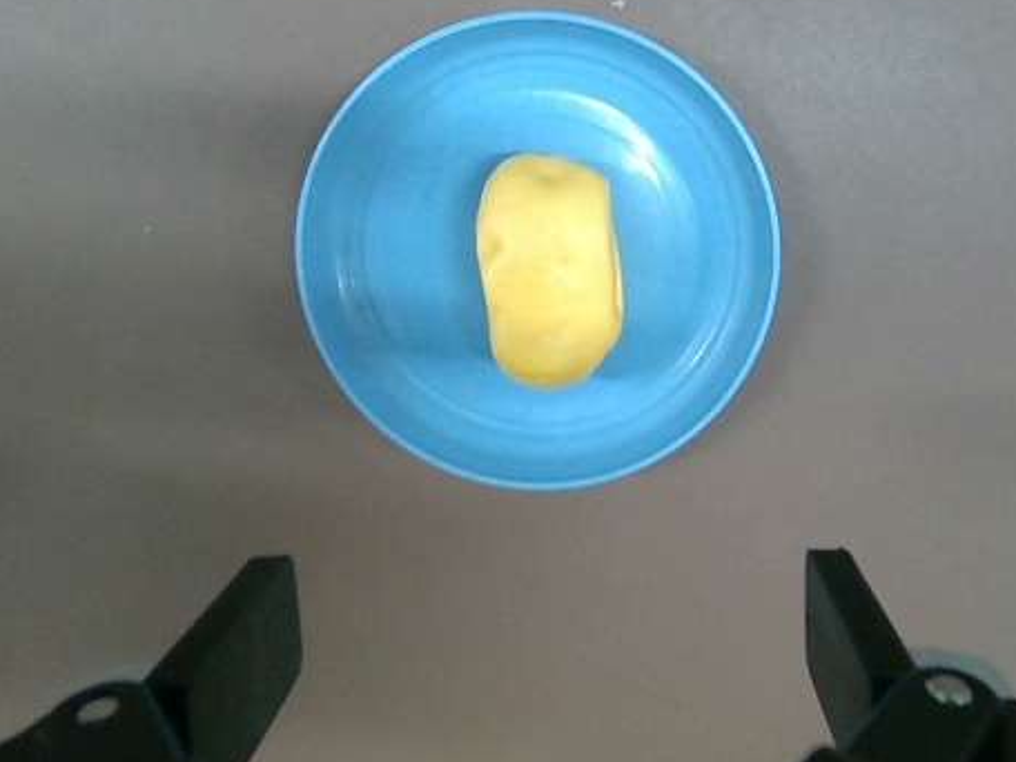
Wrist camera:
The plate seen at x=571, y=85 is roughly 7.7 inches across.
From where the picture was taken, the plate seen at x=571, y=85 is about 13.8 inches away.
